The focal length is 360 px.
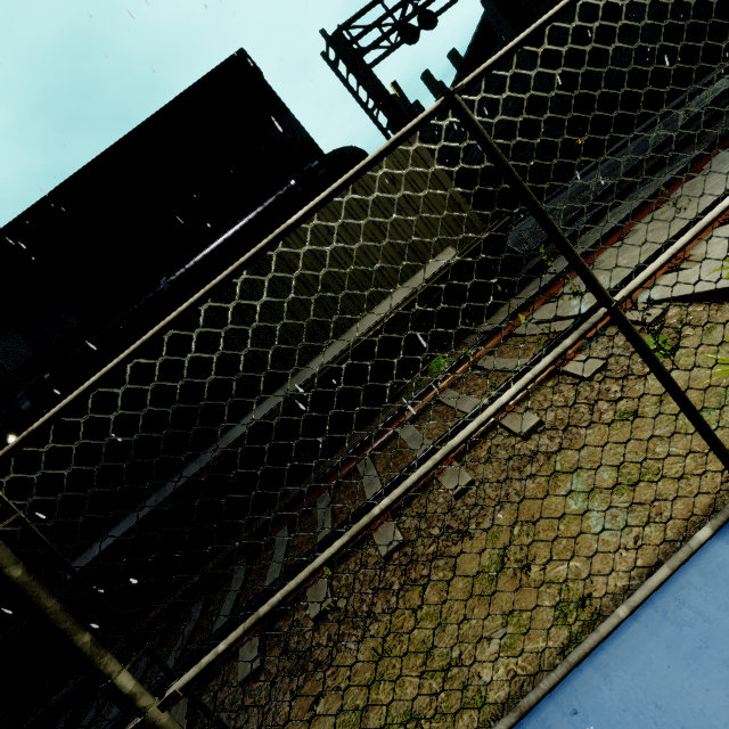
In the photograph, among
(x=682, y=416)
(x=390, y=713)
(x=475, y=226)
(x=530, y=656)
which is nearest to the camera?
(x=530, y=656)

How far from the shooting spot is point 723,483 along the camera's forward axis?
1739mm

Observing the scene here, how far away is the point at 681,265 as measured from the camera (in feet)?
11.4

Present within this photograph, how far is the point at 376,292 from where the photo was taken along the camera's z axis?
771 centimetres

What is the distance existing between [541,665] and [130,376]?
7.88 m

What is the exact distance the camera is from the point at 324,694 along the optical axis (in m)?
2.39

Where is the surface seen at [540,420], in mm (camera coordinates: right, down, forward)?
(1505, 482, 3117)

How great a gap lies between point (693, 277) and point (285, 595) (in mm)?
4064

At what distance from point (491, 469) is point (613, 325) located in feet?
6.43

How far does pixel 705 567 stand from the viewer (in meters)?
1.47

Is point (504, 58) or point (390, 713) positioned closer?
point (504, 58)

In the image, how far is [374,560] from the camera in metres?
3.12

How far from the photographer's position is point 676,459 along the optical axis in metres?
2.02

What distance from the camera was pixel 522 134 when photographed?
114 feet

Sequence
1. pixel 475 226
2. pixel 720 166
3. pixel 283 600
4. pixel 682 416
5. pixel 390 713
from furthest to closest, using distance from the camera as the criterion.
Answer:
pixel 475 226 > pixel 720 166 > pixel 682 416 > pixel 390 713 > pixel 283 600

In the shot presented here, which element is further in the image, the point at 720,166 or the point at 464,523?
the point at 720,166

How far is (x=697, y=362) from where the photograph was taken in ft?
8.31

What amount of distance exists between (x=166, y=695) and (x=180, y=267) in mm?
11253

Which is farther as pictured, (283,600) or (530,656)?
(530,656)

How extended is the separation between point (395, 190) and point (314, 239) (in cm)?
201

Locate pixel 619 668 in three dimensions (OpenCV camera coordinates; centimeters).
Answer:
(97, 116, 140)

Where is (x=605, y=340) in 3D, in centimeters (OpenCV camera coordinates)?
(230, -23, 348)

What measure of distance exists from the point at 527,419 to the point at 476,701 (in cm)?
205
